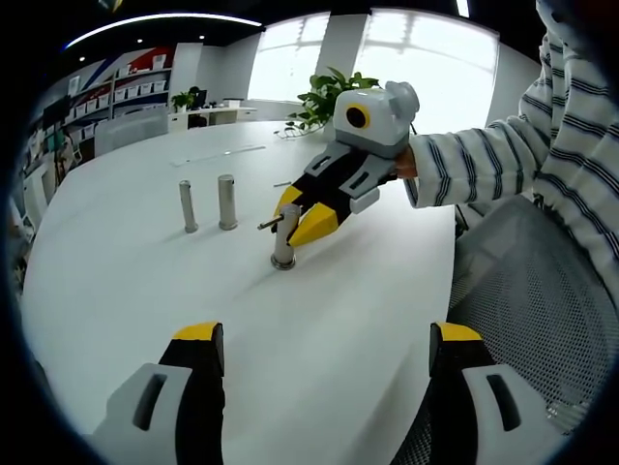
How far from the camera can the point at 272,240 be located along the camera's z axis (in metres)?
0.24

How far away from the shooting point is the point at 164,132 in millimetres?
701

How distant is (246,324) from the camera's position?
146 millimetres

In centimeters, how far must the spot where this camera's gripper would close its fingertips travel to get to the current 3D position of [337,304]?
6.7

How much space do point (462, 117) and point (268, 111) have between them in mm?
3113

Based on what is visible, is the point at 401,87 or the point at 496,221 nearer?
the point at 401,87

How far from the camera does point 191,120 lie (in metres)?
2.67

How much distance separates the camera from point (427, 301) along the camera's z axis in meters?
0.20

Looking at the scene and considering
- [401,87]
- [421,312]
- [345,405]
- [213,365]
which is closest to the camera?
[213,365]

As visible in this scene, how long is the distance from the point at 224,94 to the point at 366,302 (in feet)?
16.84

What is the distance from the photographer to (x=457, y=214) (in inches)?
52.37

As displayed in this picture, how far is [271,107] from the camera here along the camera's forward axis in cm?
305.9

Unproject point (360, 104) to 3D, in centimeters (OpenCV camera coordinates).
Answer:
(3.5, -12.2, 15.9)

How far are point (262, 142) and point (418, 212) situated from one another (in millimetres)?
535

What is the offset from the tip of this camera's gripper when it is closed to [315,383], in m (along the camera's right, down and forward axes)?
(-0.008, 0.046, 0.004)

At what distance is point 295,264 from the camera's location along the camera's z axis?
0.21 meters

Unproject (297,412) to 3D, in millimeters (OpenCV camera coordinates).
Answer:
(-17, 117, 98)

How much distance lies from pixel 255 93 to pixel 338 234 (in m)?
4.23

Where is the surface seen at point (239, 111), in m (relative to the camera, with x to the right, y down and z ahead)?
(-1.343, -2.006, 2.661)

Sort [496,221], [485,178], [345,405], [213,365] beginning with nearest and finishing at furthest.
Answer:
[213,365], [345,405], [485,178], [496,221]

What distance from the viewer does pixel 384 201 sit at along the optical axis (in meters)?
0.40

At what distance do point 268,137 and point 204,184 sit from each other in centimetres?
49.9

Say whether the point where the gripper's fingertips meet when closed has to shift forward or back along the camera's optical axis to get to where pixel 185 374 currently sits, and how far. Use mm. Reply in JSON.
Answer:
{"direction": "back", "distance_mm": 64}

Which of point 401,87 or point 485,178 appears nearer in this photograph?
point 401,87

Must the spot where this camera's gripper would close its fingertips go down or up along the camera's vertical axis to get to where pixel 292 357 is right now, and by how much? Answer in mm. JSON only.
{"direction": "down", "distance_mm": 32}

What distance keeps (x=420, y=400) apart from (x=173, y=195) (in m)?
0.42

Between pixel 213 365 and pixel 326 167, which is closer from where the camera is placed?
pixel 213 365
